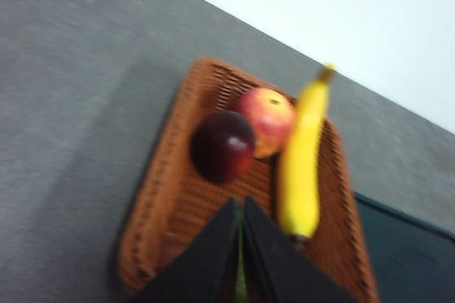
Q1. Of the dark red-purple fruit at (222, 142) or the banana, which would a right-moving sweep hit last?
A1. The banana

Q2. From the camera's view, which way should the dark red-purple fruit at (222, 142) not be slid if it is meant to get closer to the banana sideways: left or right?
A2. Left

